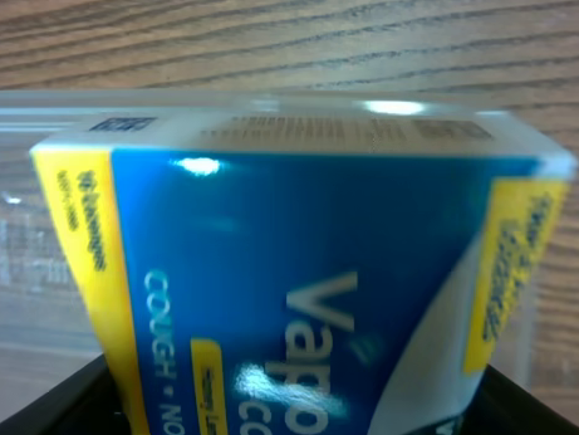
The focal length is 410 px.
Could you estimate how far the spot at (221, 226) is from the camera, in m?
around 0.061 metres
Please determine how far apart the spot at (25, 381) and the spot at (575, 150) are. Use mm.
around 300 millimetres
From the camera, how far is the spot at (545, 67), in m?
around 0.168 metres
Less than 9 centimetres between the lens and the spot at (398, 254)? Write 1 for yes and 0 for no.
1
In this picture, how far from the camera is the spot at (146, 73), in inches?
around 7.5 inches
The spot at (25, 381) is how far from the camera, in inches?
around 8.9 inches
